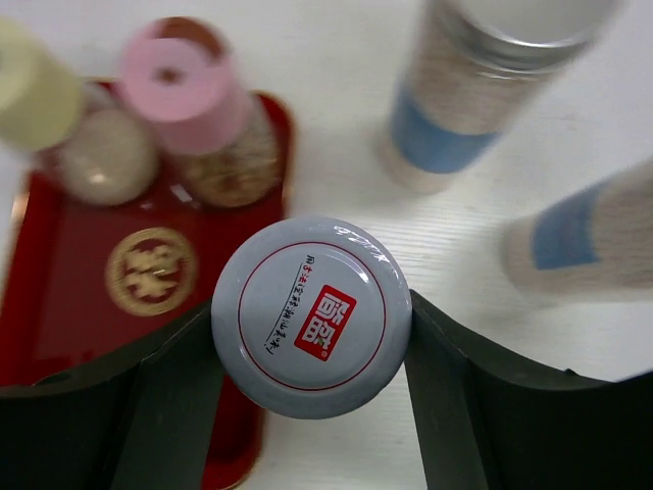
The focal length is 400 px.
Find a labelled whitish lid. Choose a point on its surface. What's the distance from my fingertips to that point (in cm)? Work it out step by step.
Where the fingertips would meet: at (314, 300), depth: about 14.9 cm
Labelled whitish lid: at (311, 310), depth: about 11.8 cm
Ahead = object depth - fingertip depth = 11.8 - 14.9 = -3.1 cm
Right of the fingertips: about 0.0 cm
Down from the fingertips: about -0.1 cm
Straight-line distance = sqrt(ahead^2 + right^2 + down^2) = sqrt((-3.1)^2 + 0.0^2 + (-0.1)^2) = 3.1 cm
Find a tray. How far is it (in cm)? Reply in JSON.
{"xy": [73, 303], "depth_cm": 25.3}
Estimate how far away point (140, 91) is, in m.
0.160
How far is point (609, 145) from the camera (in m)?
0.270
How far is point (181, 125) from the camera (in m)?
0.161
